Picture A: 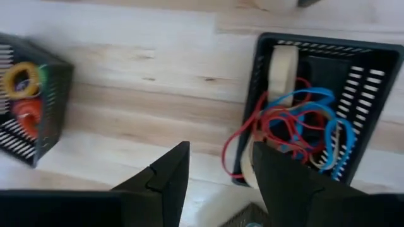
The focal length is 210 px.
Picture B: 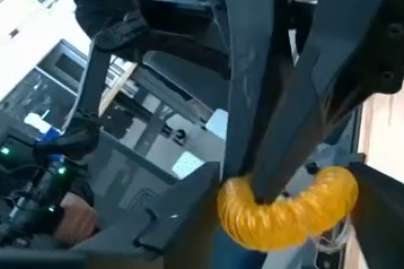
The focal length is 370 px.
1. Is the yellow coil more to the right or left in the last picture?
right
